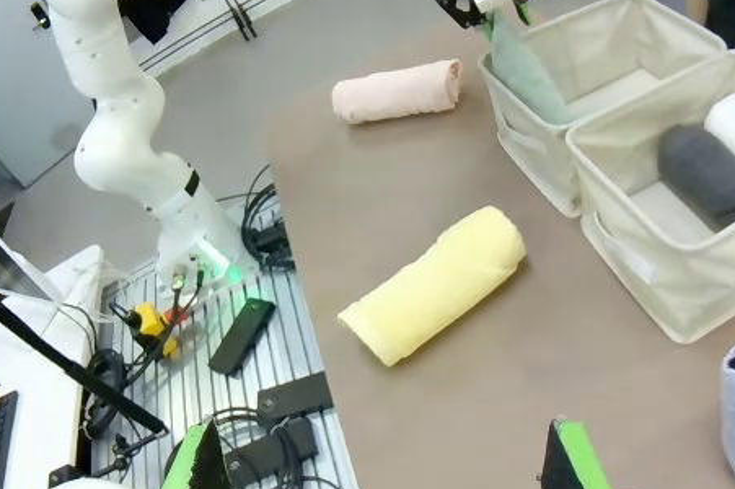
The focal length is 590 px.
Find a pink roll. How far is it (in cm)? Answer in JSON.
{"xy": [431, 87], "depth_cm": 92.0}
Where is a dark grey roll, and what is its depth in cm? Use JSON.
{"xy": [703, 171], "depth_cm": 57.8}
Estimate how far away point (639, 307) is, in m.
0.597
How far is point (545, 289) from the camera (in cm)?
66.2
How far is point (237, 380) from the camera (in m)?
0.962
